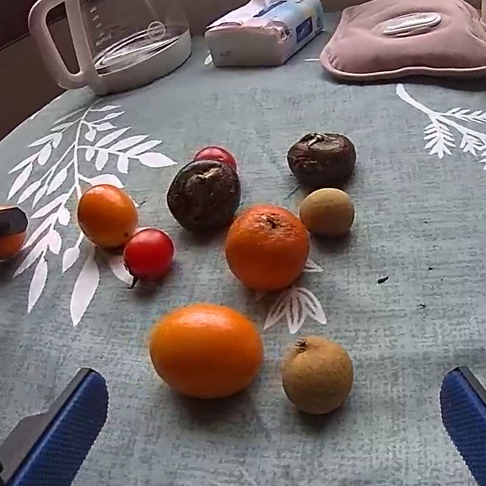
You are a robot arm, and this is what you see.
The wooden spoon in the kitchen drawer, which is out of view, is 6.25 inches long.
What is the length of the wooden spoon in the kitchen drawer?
The wooden spoon is 6.25 inches long.

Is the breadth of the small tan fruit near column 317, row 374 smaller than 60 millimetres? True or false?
true

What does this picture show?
Assorted small fruits and dark round items sit on a grey-green cloth with a white leaf pattern, with a clear jug, a soft white and blue pack and a pink cushion-like object behind them.

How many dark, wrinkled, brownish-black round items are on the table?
Two

